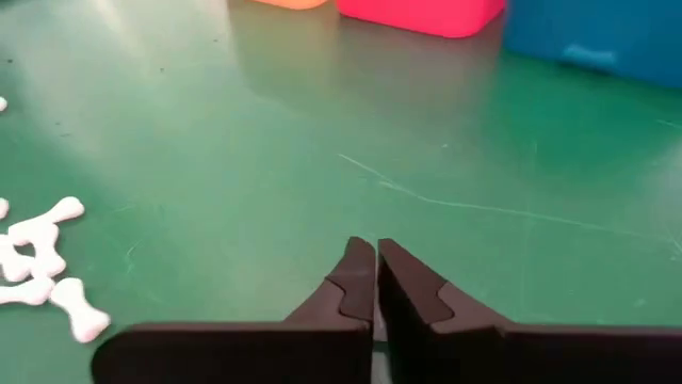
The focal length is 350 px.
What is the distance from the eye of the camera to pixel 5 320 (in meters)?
0.083

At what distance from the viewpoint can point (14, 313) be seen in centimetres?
8.5

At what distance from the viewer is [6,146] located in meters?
0.123

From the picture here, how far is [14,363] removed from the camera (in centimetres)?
7.7

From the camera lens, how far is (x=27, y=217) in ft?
0.338
